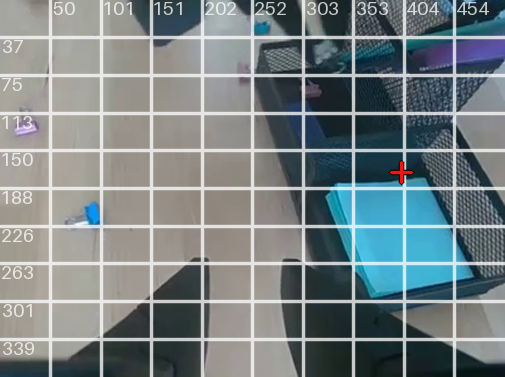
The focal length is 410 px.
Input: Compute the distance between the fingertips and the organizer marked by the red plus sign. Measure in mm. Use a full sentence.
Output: Measured from the fingertips, the organizer marked by the red plus sign is 227 mm away.
